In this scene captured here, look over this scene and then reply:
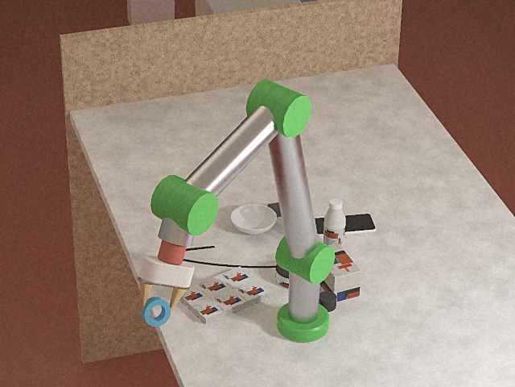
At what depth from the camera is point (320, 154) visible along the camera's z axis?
4.011 m

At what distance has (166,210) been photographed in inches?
114.21

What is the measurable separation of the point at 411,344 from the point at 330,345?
0.176 metres

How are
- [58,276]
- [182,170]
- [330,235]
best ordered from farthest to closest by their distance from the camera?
[58,276]
[182,170]
[330,235]

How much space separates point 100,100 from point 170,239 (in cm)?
135.1

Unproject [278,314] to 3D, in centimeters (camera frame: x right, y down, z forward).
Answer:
(4.6, 26.4, 340.2)

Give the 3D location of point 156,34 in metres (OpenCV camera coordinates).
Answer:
(-0.267, -0.420, 4.131)

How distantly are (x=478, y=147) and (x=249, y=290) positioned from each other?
237.7cm

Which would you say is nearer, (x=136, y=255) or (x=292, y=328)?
(x=292, y=328)

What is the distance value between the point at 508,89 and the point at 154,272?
3.395 meters

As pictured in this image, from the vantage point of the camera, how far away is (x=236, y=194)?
385.2 cm

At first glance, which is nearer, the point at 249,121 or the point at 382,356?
the point at 249,121

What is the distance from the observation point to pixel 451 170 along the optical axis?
3.954 meters

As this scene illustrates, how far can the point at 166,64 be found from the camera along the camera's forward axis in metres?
4.191

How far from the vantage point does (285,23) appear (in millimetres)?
4234

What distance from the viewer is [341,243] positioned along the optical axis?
3.602m

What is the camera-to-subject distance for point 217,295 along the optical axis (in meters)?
3.483
